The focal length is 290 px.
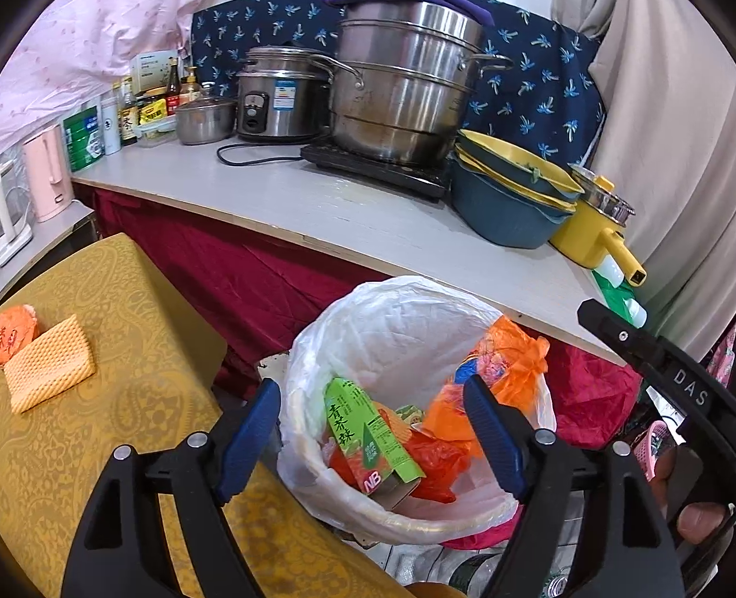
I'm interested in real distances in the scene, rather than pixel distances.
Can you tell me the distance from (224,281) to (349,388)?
455 millimetres

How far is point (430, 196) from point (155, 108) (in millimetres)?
932

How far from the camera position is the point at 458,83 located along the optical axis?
37.3 cm

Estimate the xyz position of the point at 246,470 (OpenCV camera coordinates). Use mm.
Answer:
(-39, 55, 77)

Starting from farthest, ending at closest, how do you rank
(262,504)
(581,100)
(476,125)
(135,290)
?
(476,125) → (581,100) → (135,290) → (262,504)

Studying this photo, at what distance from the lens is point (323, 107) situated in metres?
0.62

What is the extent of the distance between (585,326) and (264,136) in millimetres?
714

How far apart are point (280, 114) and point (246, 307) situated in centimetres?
46.9

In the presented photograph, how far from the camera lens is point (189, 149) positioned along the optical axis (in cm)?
56.4

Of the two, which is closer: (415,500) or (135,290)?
(415,500)

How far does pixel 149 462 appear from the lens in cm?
6.0

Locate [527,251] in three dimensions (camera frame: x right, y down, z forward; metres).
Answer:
(0.275, -0.082, 0.443)

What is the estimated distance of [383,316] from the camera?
328mm

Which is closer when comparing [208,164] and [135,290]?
[135,290]

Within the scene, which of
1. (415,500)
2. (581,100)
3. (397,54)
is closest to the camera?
(415,500)

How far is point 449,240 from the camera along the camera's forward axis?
40.4cm

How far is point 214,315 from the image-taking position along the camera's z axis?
0.70 meters

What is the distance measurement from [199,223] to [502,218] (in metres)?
0.56

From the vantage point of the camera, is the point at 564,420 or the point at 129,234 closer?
the point at 564,420

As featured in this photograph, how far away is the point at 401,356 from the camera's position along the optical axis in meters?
0.38

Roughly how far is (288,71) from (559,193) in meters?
0.61

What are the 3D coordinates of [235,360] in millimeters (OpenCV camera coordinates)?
(-398, 183, 800)

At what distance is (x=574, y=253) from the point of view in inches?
17.93
